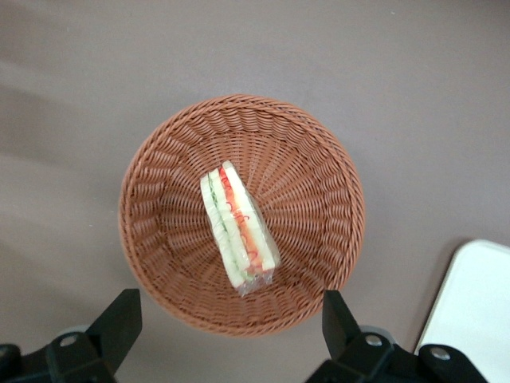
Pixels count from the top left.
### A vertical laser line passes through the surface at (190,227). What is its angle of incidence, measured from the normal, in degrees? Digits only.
5

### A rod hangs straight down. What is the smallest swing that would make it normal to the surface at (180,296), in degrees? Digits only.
56

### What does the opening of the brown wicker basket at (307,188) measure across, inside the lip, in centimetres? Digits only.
27.3

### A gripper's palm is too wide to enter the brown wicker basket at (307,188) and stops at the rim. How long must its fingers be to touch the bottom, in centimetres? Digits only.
4.4

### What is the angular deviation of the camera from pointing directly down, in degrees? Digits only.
6

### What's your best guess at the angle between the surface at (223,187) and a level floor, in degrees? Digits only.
46

